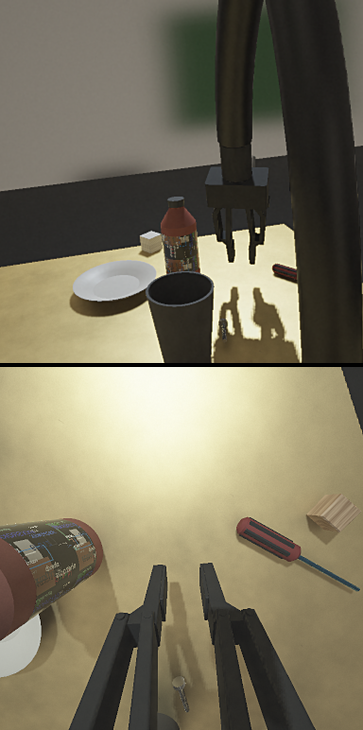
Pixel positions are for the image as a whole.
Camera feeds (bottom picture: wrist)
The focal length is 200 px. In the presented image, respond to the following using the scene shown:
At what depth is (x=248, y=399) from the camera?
0.538ft

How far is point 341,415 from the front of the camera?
16.4 cm

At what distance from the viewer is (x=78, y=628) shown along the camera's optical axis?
22.1 cm

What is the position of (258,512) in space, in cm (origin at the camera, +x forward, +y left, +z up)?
(18.4, -7.2, 3.4)

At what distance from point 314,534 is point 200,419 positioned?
14.6cm

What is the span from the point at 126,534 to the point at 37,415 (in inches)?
5.15

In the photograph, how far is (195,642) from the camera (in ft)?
0.714

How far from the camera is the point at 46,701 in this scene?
0.813ft

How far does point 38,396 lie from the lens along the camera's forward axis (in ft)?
0.561

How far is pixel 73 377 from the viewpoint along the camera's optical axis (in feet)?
0.546

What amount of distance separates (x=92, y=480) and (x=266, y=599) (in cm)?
20.8

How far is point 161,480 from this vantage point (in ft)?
0.596

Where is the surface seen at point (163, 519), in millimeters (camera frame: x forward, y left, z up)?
(189, 17, 28)

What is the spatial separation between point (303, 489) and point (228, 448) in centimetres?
7.7

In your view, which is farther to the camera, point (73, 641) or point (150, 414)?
point (73, 641)
